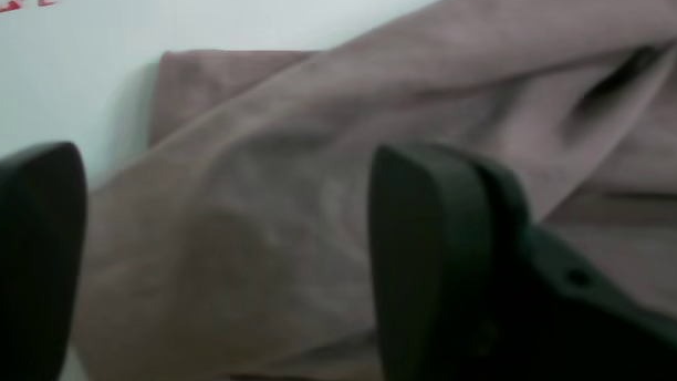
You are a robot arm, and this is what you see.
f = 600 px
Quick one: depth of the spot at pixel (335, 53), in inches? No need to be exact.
Around 7 inches
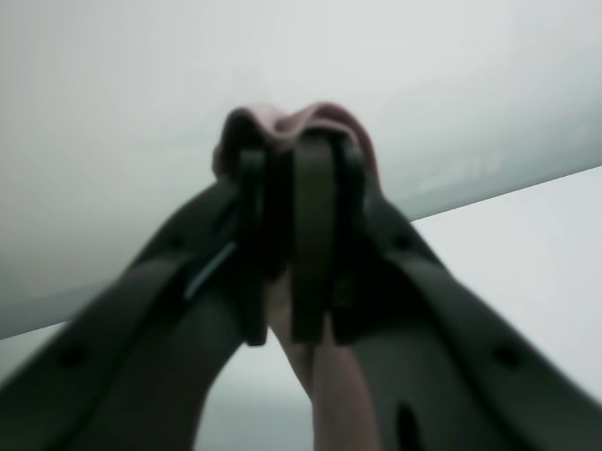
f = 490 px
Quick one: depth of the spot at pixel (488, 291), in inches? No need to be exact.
Around 21 inches
